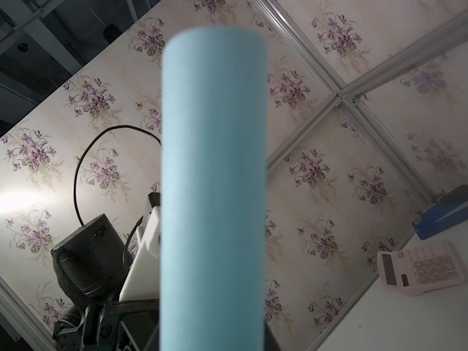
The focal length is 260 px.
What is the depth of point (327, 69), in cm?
75.0
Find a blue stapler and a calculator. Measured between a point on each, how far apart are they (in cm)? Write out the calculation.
Blue stapler: pixel (460, 205), depth ~ 60.0 cm
Calculator: pixel (417, 269), depth ~ 56.9 cm
Difference in the image plane ~ 18.2 cm
Depth difference = 60.0 - 56.9 = 3.1 cm
Straight-line distance = sqrt(difference in the image plane**2 + depth difference**2) = sqrt(18.2**2 + 3.1**2) = 18.5 cm
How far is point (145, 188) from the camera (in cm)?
72.3
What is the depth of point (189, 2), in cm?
75.7
